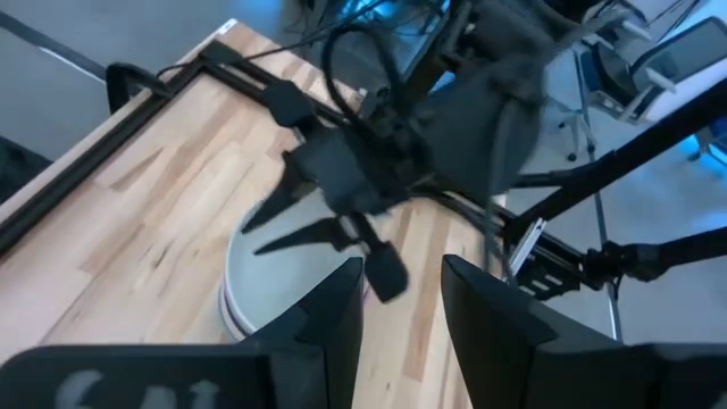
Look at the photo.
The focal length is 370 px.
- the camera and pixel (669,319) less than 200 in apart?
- yes
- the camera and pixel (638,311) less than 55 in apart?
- no
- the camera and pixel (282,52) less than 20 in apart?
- no
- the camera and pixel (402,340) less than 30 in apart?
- yes
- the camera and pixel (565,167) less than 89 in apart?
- no
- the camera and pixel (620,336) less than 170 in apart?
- yes
